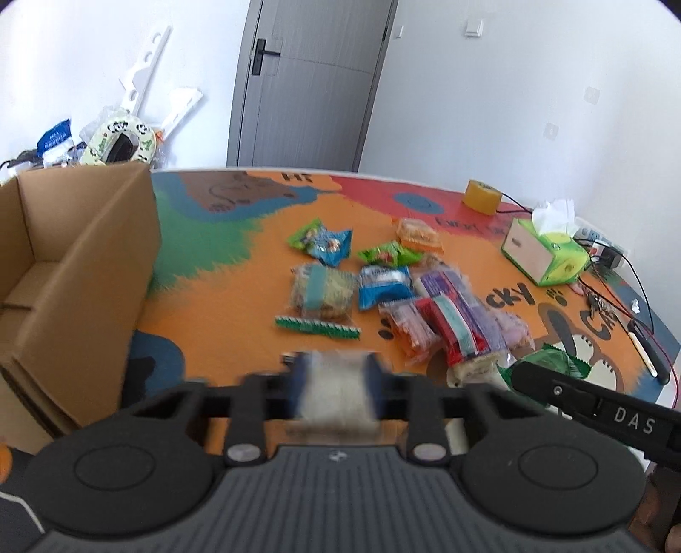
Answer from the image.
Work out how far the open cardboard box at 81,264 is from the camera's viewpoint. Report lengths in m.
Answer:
0.109 m
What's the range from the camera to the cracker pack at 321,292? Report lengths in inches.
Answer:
9.7 in
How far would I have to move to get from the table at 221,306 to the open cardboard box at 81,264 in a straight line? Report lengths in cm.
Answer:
13.8 cm
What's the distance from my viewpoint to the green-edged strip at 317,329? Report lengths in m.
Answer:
0.236 m
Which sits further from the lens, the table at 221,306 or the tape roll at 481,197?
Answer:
The tape roll
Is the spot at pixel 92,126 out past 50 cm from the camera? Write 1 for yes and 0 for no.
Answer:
1
